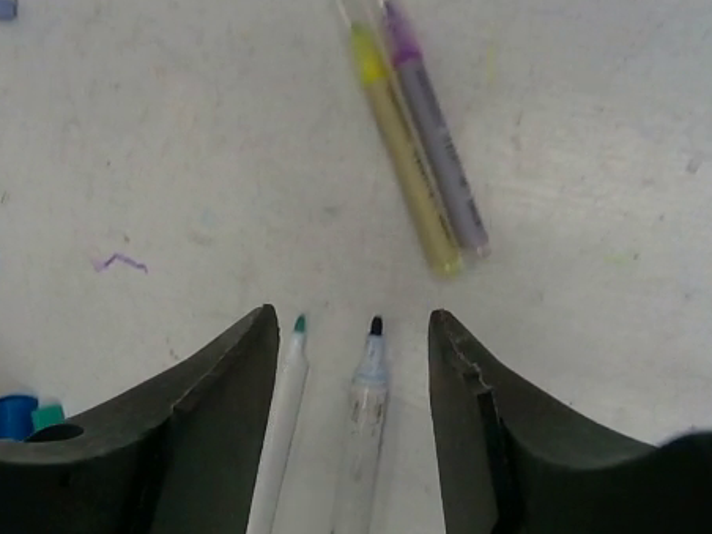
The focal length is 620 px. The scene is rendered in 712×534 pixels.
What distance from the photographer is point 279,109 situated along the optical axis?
25.8 cm

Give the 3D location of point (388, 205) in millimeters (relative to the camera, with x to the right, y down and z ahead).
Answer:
(13, -25, 251)

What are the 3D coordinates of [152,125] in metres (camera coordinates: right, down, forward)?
(-0.090, -0.062, 0.273)

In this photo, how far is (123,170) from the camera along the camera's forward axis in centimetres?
27.8

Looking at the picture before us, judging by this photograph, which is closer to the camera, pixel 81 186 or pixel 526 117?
pixel 526 117

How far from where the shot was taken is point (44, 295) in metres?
0.292

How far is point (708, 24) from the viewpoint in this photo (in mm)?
218

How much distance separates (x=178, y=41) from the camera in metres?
0.267

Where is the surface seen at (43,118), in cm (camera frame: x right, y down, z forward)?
(-14.4, -6.8, 28.5)

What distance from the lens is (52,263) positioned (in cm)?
29.0

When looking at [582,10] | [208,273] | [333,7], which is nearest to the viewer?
[582,10]

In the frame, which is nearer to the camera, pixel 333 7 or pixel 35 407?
pixel 333 7

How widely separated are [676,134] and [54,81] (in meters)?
0.266

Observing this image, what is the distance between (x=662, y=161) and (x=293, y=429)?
0.183m

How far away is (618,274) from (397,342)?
9.0cm

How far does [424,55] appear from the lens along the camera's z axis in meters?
0.243

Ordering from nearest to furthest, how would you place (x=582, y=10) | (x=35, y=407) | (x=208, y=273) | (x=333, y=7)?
(x=582, y=10) → (x=333, y=7) → (x=208, y=273) → (x=35, y=407)

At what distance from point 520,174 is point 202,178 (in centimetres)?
13.4

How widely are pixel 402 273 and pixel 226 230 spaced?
0.259 ft

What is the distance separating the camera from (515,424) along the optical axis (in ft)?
0.266

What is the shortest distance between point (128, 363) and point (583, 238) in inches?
8.07

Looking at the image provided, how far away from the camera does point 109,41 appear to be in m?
0.275

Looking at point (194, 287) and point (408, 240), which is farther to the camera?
point (194, 287)
